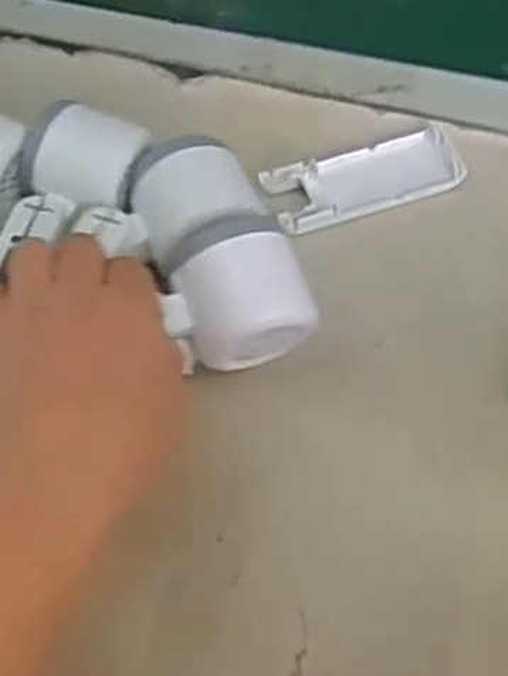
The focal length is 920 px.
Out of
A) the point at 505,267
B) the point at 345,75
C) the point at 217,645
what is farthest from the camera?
the point at 345,75

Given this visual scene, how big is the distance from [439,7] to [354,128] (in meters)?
0.198

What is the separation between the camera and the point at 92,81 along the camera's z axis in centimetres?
53.5

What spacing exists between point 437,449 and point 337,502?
0.054 metres

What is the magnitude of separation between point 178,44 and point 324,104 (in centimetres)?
9.9

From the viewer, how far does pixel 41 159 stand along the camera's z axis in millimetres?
458

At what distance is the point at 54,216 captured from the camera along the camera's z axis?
440 mm

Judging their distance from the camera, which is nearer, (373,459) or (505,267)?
(373,459)

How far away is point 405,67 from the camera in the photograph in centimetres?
55.3

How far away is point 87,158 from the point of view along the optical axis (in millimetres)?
459

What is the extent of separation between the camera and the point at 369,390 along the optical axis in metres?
0.441

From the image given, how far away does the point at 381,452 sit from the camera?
0.422 metres

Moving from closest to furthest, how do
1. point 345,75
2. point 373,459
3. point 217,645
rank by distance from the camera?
point 217,645 < point 373,459 < point 345,75

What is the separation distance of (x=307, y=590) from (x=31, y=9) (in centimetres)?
40.0

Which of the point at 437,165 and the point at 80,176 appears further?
the point at 437,165

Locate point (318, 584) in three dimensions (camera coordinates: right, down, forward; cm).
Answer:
(2.7, 10.3, 38.3)

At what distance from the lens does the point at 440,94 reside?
0.542 metres

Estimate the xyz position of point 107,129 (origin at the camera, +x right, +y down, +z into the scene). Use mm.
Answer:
(-74, -104, 464)

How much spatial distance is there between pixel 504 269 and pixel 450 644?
201mm

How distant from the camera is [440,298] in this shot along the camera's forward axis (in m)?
0.469

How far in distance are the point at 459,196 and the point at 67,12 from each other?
0.880 feet

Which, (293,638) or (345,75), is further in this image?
(345,75)

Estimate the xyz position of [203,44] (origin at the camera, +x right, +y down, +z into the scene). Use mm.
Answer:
(-31, -176, 562)
